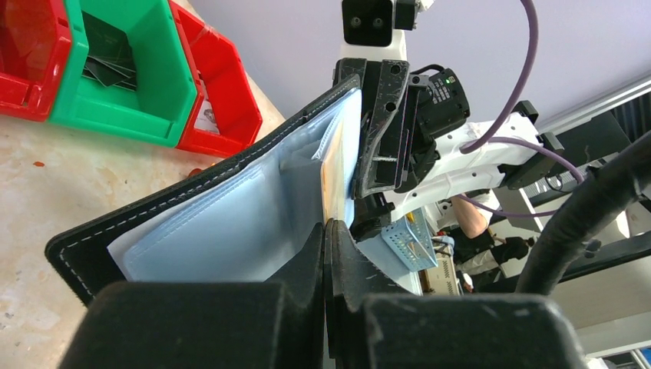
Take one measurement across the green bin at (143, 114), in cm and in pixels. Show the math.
Physical span ≈ 11.8 cm
Edges: (68, 61), (191, 76)
Apparent span = sqrt((191 - 68)^2 + (76 - 61)^2) = 124 px
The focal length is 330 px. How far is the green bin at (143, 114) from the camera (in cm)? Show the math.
Distance = focal length * physical span / apparent span = 330 * 11.8 / 124 = 31.4 cm
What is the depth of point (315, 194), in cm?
14.0
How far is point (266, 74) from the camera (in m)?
0.75
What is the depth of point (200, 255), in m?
0.11
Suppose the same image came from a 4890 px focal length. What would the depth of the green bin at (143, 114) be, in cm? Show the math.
Distance = focal length * physical span / apparent span = 4890 * 11.8 / 124 = 465.3 cm
